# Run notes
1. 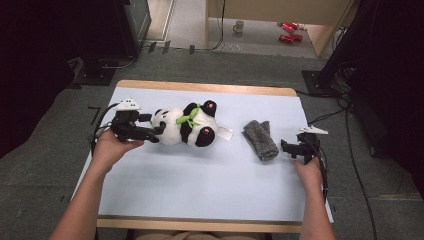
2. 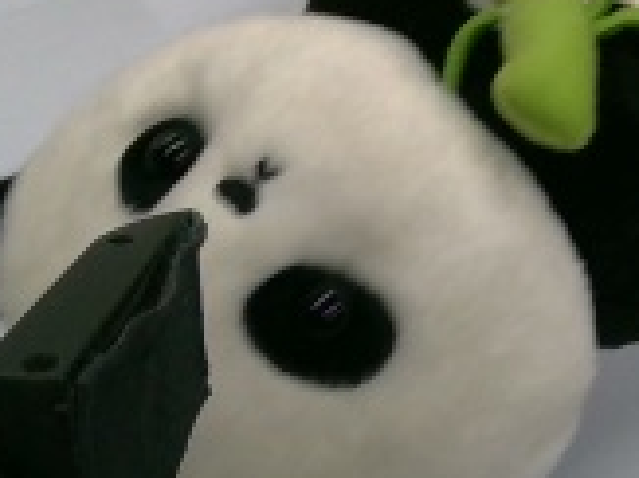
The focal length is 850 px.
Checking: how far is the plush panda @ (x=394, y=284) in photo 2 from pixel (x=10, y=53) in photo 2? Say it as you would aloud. twenty-one centimetres
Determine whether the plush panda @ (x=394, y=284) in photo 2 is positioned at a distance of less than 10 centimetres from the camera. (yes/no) no
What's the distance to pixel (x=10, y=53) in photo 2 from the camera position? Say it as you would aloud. thirty-two centimetres
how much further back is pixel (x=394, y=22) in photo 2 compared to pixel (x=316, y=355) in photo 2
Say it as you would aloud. four centimetres
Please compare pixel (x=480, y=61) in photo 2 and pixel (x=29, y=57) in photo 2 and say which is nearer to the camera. pixel (x=480, y=61) in photo 2
